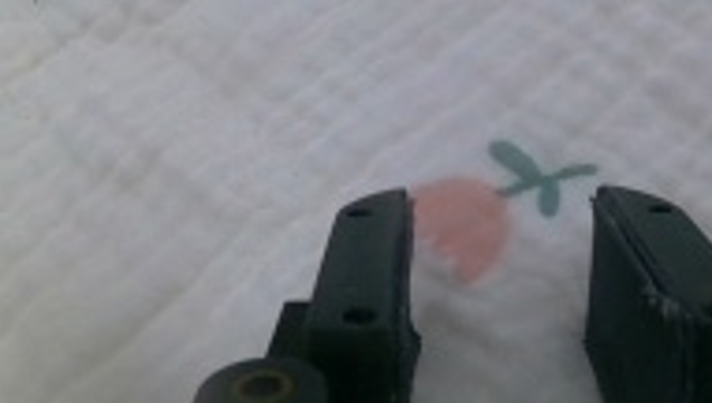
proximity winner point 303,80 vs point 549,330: point 549,330
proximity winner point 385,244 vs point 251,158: point 385,244
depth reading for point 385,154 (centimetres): 12.9
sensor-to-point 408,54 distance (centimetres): 13.8
